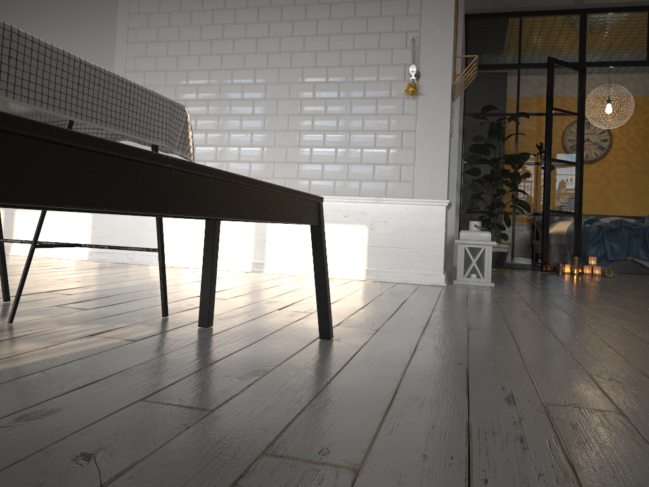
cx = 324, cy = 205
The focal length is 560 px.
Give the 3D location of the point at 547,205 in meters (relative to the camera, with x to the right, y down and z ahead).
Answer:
(2.37, 0.00, 5.96)

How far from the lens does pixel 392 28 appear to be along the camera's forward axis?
4.06 m

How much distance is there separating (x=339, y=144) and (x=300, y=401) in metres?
3.08

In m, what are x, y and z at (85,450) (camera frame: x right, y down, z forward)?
(-0.36, 0.37, 0.86)

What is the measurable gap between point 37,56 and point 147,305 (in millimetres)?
1265

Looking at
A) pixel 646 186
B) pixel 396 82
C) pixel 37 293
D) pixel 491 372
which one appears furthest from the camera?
pixel 646 186

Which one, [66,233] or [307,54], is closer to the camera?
[307,54]

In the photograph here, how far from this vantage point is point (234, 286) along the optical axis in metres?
3.21

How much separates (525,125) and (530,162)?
423 millimetres

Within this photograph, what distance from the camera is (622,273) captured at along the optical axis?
6584mm

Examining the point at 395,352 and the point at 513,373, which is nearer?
the point at 513,373

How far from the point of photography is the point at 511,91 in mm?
6535

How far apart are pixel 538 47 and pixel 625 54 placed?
0.93m

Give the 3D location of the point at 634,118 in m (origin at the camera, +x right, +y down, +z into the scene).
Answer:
(4.76, -1.34, 8.63)

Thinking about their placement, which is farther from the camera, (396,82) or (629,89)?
(629,89)

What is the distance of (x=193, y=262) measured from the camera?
4360 millimetres

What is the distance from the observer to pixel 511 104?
257 inches

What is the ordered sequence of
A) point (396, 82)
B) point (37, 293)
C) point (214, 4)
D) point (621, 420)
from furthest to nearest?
point (214, 4) > point (396, 82) > point (37, 293) > point (621, 420)

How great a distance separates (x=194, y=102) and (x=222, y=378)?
344 centimetres

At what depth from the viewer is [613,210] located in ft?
28.3

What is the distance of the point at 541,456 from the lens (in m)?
0.92

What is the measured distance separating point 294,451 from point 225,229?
3.51m

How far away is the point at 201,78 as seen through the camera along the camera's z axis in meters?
4.41
